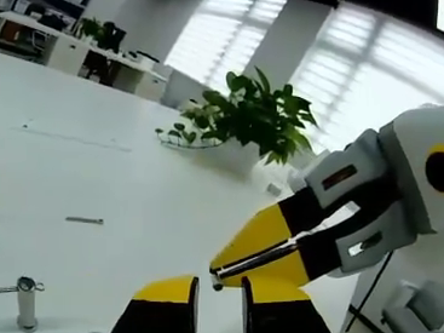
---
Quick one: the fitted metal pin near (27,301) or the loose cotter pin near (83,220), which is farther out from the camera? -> The loose cotter pin
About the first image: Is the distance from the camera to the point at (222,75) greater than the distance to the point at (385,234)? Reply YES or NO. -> YES
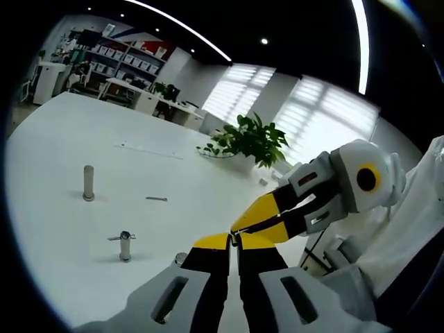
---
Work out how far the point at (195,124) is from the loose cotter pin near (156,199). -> 122.5 inches
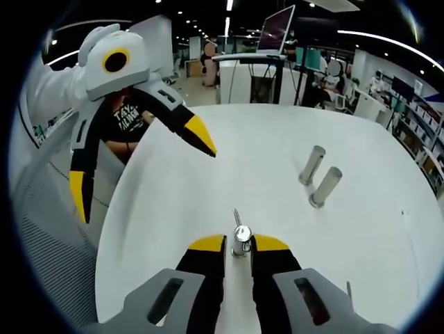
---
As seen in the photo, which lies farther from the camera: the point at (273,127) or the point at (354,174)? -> The point at (273,127)
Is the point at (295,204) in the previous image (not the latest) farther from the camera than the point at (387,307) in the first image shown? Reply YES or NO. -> NO
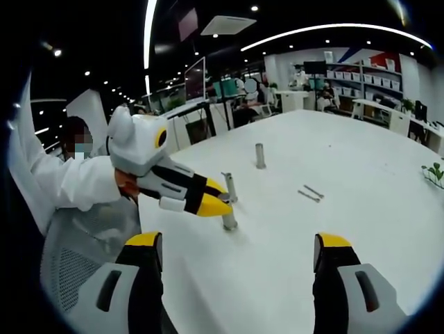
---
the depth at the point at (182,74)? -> 164.5 inches
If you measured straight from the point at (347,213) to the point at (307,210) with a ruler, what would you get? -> 3.3 inches
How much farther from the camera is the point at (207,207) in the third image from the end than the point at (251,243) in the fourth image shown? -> 7.3 inches
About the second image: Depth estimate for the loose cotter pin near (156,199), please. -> 11.8 inches
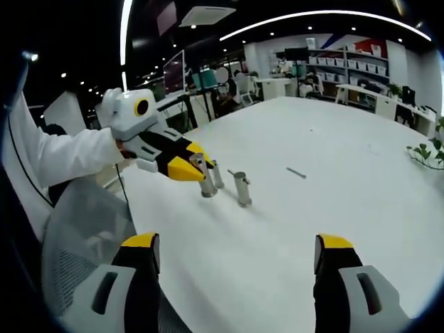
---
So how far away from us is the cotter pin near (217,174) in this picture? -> 12.0 inches
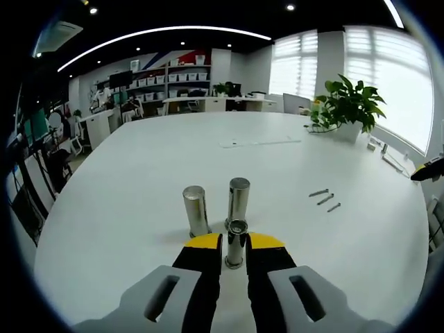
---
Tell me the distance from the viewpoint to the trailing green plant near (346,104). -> 20.1 inches
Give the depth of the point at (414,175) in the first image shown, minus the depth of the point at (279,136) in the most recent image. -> -15.1 inches
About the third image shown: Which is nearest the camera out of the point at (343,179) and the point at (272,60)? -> The point at (343,179)
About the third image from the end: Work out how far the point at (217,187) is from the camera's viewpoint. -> 8.7 inches
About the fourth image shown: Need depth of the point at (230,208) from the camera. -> 7.9 inches
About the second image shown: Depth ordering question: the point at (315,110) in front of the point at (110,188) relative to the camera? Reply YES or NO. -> NO
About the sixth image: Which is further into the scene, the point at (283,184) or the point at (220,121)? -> The point at (220,121)
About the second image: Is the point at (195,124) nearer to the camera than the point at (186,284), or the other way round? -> The point at (186,284)
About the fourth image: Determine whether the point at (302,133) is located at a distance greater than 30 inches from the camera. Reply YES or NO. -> NO
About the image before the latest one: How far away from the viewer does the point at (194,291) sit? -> 5.9 inches
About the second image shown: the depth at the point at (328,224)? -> 4.9 inches
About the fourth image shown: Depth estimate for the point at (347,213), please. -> 7.8 inches
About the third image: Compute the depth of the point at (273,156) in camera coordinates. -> 10.5 inches
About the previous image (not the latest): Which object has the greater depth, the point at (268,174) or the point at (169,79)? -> The point at (169,79)
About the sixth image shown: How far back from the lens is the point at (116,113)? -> 102.6 inches
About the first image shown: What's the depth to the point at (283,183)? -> 48.4 inches
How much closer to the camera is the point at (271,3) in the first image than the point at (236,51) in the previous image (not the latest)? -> 57.3 inches
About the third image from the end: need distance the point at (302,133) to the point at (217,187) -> 19.3 inches
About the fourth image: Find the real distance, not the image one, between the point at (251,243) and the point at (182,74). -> 218.5 inches
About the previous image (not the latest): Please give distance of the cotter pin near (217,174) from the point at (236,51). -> 238.0 inches
